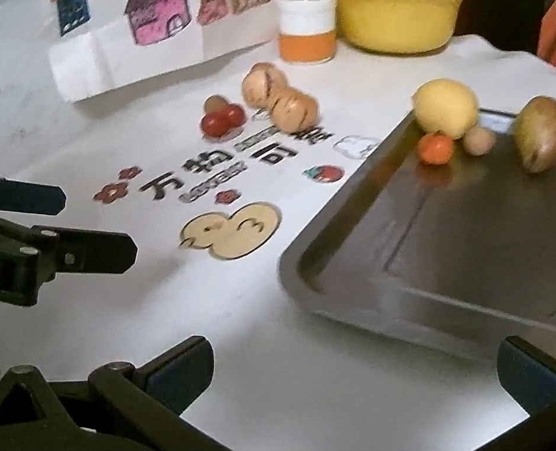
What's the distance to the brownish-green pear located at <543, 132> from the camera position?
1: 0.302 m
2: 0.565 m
1
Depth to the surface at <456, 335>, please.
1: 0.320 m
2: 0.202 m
2
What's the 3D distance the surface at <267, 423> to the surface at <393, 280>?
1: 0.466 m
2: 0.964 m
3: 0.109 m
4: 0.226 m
3
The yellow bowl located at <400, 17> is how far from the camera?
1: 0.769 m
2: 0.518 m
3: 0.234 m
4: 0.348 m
2
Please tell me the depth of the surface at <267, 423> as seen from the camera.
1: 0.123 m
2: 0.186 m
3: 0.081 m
2
